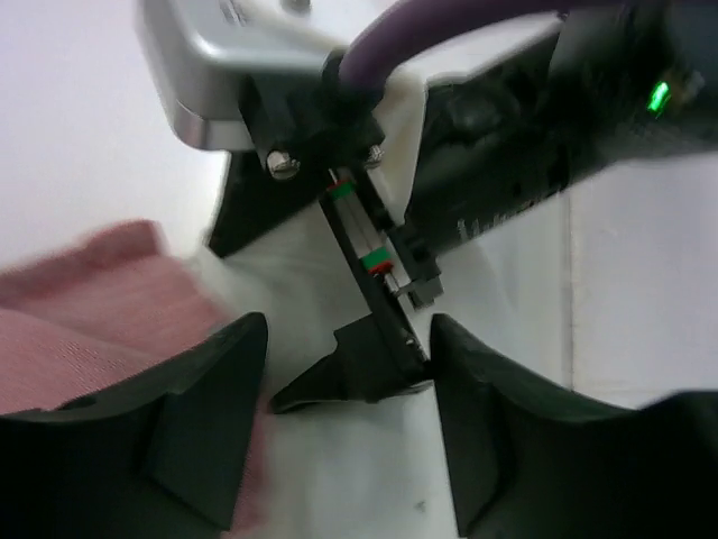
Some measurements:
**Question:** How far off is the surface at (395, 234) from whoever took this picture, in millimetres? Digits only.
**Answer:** 136

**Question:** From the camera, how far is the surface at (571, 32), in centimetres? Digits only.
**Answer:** 12.6

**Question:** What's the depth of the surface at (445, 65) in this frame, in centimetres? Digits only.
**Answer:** 41.3

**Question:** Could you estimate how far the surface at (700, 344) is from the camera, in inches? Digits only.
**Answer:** 18.2

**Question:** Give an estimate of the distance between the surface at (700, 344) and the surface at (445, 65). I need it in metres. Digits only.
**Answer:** 0.395

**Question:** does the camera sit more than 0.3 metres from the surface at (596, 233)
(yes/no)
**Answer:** yes

